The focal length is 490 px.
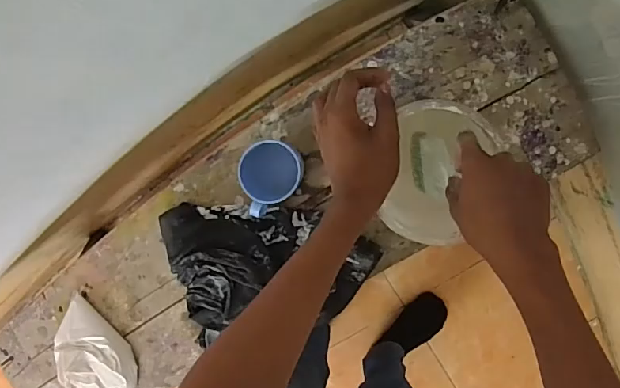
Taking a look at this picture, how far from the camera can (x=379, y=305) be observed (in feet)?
3.683

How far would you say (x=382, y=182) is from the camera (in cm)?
43.3

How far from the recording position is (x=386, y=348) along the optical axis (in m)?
1.075

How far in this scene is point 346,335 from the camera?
3.801ft

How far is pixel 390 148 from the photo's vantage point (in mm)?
439

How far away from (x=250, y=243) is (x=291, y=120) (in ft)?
0.551

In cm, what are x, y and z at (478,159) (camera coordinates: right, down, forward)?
(14.5, -3.4, 40.9)

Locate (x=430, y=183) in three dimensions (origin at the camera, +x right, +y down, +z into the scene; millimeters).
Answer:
(131, -14, 526)

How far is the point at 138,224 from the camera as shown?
68.1cm

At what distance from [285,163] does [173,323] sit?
0.969 ft

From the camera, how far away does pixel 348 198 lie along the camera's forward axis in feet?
1.416

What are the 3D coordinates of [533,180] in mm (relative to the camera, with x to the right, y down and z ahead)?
(186, -18, 382)

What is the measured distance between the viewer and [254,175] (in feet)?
2.074

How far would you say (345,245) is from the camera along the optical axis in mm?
431
